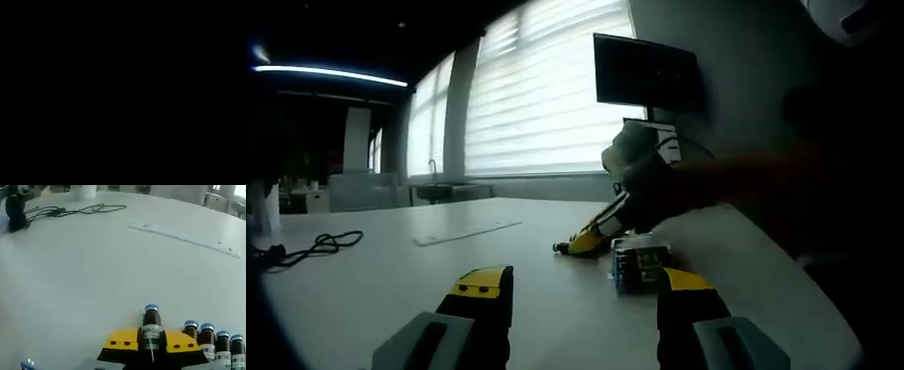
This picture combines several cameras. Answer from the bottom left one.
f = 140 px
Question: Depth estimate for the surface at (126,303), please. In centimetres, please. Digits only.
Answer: 16.4

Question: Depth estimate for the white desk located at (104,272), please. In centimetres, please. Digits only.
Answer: 20.7

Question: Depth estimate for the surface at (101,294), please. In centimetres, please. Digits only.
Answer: 17.5

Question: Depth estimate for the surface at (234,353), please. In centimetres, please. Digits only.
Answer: 8.3

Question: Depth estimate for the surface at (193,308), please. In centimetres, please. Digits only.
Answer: 14.9

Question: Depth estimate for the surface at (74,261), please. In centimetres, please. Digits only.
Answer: 23.3

